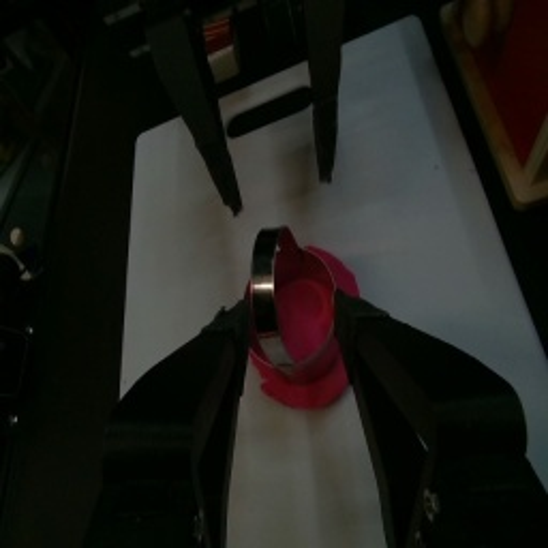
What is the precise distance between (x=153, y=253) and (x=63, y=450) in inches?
5.33

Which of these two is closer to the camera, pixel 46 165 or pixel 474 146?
pixel 474 146

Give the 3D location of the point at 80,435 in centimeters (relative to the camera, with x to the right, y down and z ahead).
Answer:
(-15.1, 9.4, 25.9)

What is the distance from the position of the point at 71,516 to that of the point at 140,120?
0.28 metres

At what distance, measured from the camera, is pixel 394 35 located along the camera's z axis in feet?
0.98

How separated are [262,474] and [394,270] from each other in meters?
0.13

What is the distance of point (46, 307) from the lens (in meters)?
0.31

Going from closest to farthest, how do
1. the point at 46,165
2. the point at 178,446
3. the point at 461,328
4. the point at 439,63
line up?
the point at 178,446 → the point at 461,328 → the point at 439,63 → the point at 46,165

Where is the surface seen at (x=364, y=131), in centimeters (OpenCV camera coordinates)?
(7.5, -8.8, 27.5)

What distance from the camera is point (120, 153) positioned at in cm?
35.4

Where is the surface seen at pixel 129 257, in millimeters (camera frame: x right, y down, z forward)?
(-131, -11, 302)

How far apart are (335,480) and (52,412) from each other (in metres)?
0.23

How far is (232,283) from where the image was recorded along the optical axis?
10.38 inches

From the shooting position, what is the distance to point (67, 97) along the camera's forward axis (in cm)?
41.4

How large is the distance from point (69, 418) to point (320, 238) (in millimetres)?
226

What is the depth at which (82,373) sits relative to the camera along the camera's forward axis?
0.906 ft

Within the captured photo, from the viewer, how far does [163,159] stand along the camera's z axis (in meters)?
0.33

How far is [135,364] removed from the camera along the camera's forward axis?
264 millimetres

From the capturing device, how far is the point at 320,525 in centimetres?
19.4

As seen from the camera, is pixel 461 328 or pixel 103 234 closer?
pixel 461 328

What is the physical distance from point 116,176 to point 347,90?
0.778 ft

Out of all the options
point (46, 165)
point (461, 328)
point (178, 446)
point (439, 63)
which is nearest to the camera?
point (178, 446)

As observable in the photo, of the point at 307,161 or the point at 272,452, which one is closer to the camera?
the point at 272,452
